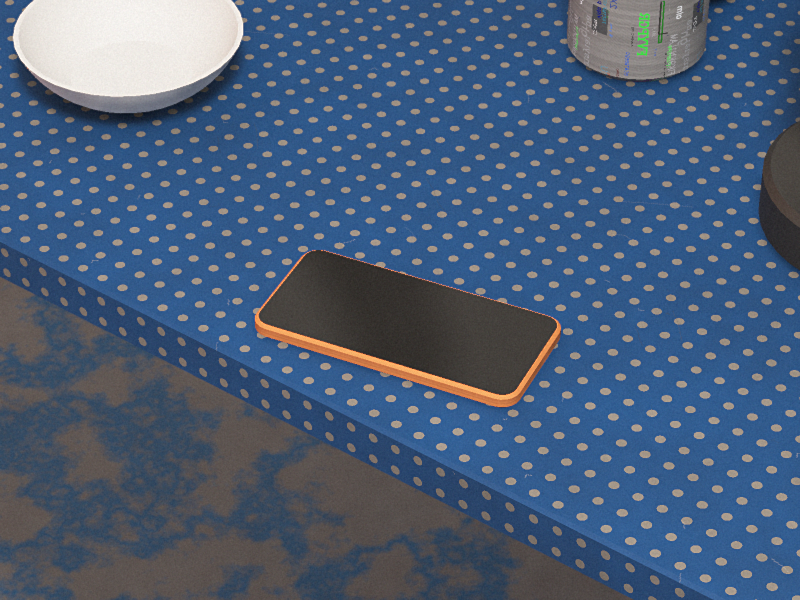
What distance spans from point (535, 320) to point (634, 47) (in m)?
0.24

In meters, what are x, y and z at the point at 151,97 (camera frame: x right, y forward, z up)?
(-0.141, 1.581, 0.115)

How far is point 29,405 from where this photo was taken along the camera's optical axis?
255.9 centimetres

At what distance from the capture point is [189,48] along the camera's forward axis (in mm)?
1663

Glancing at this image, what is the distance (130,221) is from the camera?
154.3 centimetres

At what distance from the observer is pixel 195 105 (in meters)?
1.63

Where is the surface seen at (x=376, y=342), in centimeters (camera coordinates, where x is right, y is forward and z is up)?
(-1.2, 144.9, -2.2)

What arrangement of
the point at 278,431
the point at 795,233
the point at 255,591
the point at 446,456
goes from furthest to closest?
the point at 278,431
the point at 255,591
the point at 795,233
the point at 446,456

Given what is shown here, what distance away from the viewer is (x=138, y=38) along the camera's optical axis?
1675mm

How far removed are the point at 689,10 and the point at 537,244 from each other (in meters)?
0.19

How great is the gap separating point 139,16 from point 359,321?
0.31m

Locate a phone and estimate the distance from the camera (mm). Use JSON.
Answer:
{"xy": [409, 327], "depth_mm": 1459}

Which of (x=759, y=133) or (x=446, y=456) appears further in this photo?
(x=759, y=133)

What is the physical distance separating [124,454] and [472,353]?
110.8 cm

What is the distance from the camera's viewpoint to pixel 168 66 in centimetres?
165.3

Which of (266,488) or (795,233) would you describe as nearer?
(795,233)

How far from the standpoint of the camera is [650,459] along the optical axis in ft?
4.57

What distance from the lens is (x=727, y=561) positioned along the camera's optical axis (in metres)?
1.34
